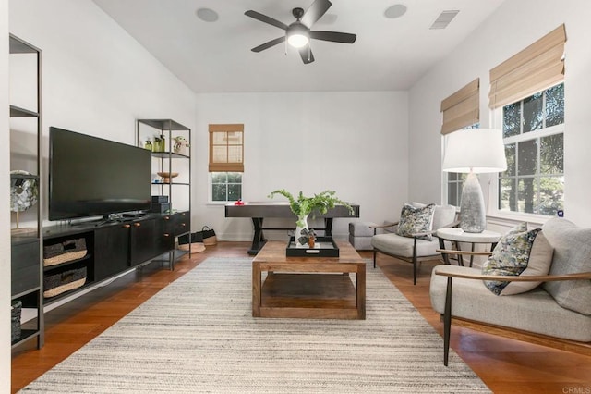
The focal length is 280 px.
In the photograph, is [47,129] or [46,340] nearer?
[46,340]

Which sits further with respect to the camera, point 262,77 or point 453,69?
point 262,77

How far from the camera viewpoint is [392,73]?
4602 mm

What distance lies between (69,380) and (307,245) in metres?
1.75

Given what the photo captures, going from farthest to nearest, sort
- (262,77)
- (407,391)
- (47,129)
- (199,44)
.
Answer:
(262,77)
(199,44)
(47,129)
(407,391)

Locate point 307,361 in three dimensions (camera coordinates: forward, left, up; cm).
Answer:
(166, -7, -97)

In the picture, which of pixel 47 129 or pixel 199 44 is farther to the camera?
pixel 199 44

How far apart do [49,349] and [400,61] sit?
4931 millimetres

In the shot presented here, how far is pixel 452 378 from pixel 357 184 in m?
4.22

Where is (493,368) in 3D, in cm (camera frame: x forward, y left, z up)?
(161, -114, -98)

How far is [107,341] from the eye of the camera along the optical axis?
6.13 ft

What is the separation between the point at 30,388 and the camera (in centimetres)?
142

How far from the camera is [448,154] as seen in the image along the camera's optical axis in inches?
103

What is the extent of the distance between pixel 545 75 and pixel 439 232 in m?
1.60

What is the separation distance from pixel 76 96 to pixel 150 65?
61.5 inches

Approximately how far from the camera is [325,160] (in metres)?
5.53

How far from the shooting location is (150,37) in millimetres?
3510

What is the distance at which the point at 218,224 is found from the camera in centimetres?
560

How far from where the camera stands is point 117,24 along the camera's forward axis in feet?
10.6

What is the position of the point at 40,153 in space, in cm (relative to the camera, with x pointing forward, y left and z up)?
(180, 165, 28)

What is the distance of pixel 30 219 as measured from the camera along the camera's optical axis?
7.20ft

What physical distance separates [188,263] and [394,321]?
9.30 ft

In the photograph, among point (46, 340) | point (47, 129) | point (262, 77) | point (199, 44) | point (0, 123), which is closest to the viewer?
point (0, 123)
